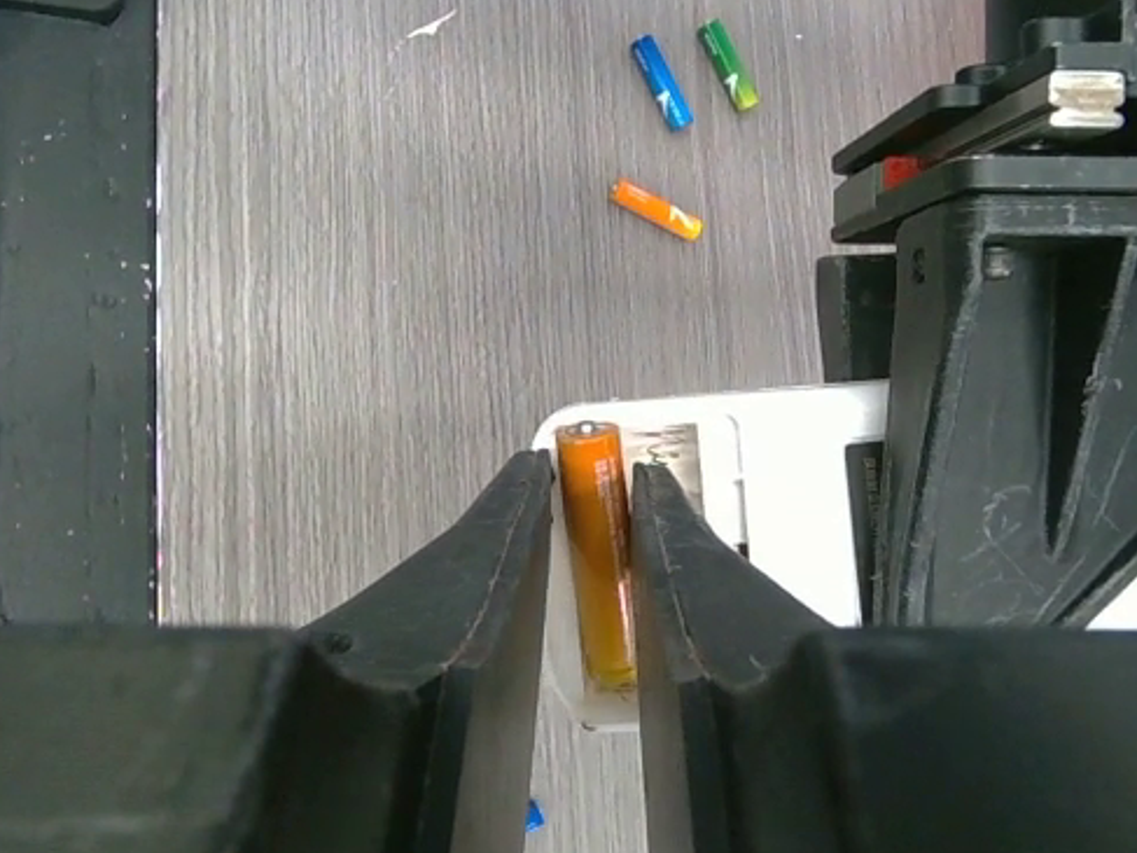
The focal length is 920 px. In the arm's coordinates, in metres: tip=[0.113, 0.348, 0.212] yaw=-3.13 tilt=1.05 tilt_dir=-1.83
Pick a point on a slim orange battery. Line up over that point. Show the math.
Slim orange battery: at (591, 475)
Going straight down, the gripper lands at: (353, 469)
Error right in the image ≈ -0.006 m, ignoring height (the point only appears right of the landing spot because of the viewpoint)
Error up in the image ≈ -0.001 m
Image right, in the arm's axes = (cos(yaw), sin(yaw)) = (cos(-3.13), sin(-3.13)) = (-1.000, -0.012)
Image up, in the arm's axes = (-sin(yaw), cos(yaw)) = (0.012, -1.000)
Move = error right * image right + error up * image up = -0.006 * (-1.000, -0.012) + (-0.001) * (0.012, -1.000) = (0.006, 0.001) m
Target = tip + move = (0.113, 0.348) + (0.006, 0.001) = (0.119, 0.349) m
Distance to move = sqrt(0.006^2 + 0.001^2) = 0.006 m
Lined up already (within 0.02 m)? 0.006 < 0.02, so yes
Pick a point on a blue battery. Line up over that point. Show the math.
Blue battery: at (650, 59)
Going straight down, the gripper lands at: (353, 469)
Error right in the image ≈ 0.117 m
Error up in the image ≈ 0.178 m
Image right, in the arm's axes = (cos(yaw), sin(yaw)) = (cos(-3.13), sin(-3.13)) = (-1.000, -0.012)
Image up, in the arm's axes = (-sin(yaw), cos(yaw)) = (0.012, -1.000)
Move = error right * image right + error up * image up = 0.117 * (-1.000, -0.012) + 0.178 * (0.012, -1.000) = (-0.115, -0.179) m
Target = tip + move = (0.113, 0.348) + (-0.115, -0.179) = (-0.002, 0.169) m
Distance to move = sqrt((-0.115)^2 + (-0.179)^2) = 0.213 m
Lined up already (within 0.02 m)? 0.213 >= 0.02, so no
